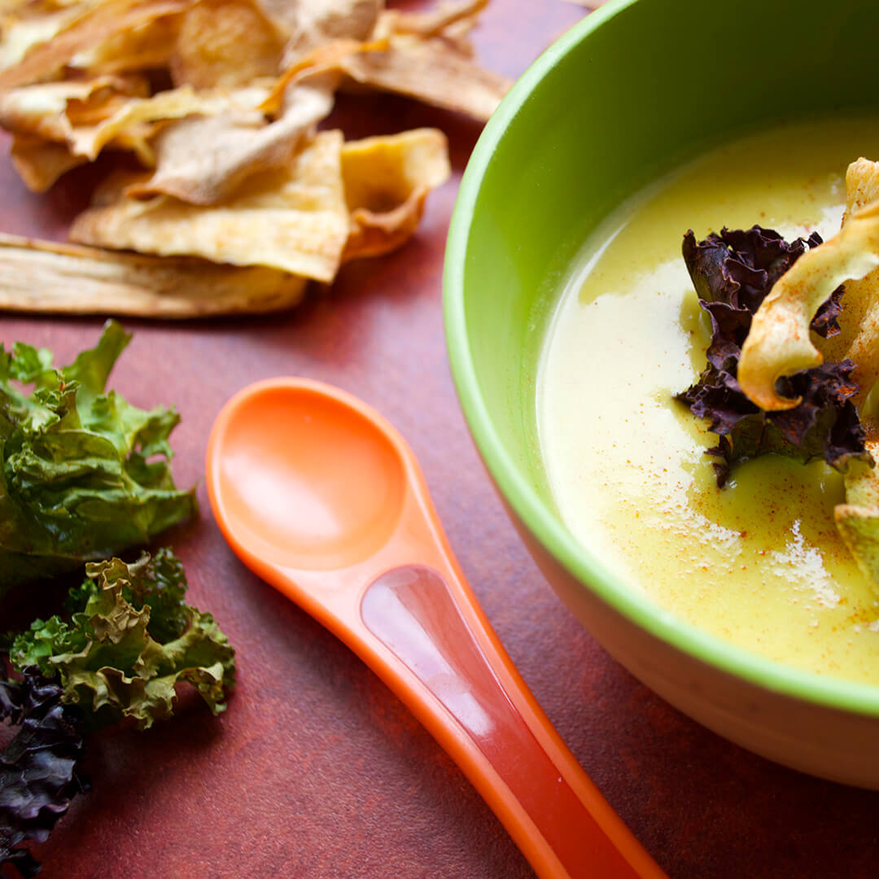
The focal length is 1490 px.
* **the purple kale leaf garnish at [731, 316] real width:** 1.0 in.
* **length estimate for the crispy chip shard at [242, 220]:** 2.0 in.
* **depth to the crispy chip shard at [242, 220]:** 10.9 in.
